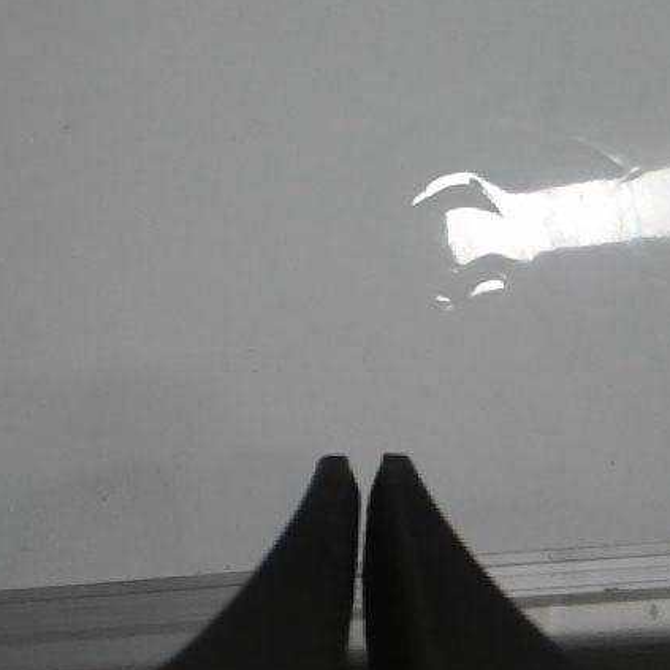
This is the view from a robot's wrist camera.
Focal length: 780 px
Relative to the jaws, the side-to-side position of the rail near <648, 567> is 6.2 centimetres right.
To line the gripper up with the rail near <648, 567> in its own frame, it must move 4.3 centimetres down.
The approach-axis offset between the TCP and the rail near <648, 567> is 3.9 centimetres.
